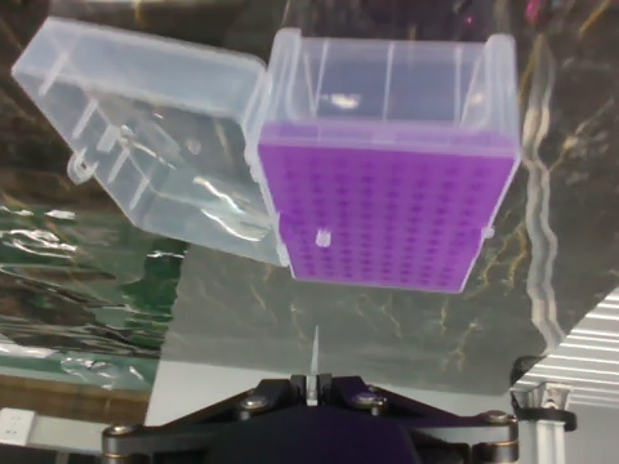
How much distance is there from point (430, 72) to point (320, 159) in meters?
0.047

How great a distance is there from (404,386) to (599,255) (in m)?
0.445

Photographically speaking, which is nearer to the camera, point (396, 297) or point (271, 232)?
point (271, 232)

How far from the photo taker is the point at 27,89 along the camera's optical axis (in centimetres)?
21.1

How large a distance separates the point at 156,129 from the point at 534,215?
0.622 ft

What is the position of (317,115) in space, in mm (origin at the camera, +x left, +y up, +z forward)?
(-3, 37, 185)

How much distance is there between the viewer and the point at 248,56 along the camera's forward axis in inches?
8.41

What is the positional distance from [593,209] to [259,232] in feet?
0.545

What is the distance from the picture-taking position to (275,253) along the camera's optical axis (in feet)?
0.973

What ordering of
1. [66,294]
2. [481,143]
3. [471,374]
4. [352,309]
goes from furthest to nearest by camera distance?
[471,374], [66,294], [352,309], [481,143]

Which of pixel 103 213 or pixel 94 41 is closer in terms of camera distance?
pixel 94 41

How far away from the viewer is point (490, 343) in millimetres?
513

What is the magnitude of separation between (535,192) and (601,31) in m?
0.104

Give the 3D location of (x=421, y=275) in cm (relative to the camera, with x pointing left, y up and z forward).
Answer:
(-5.1, -2.0, 26.4)

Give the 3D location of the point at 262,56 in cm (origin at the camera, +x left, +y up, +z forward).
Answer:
(1.7, 6.4, 21.2)

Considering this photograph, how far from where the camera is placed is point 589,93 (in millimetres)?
209

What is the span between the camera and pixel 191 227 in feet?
1.013

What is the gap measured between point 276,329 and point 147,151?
1.014ft

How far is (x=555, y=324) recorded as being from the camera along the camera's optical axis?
1.459 ft

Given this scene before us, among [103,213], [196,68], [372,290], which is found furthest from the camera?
[372,290]

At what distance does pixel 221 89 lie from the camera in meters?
0.190

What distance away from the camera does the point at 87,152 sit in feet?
0.829

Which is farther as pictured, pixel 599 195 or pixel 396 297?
pixel 396 297
